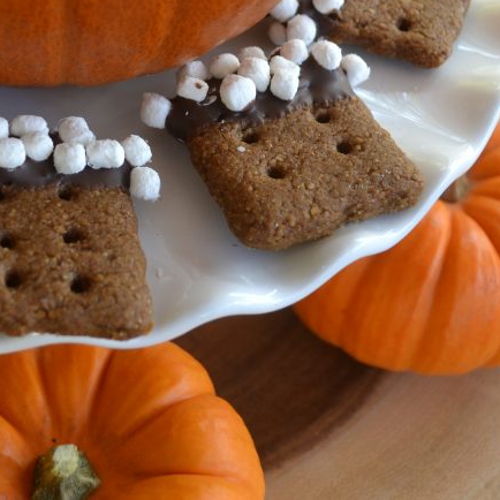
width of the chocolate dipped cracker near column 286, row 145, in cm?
Approximately 5.4 cm.
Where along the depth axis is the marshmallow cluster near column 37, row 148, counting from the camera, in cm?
I'd say 41.6 cm.
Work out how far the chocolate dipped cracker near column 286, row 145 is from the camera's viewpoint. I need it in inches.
It's 16.8 in away.
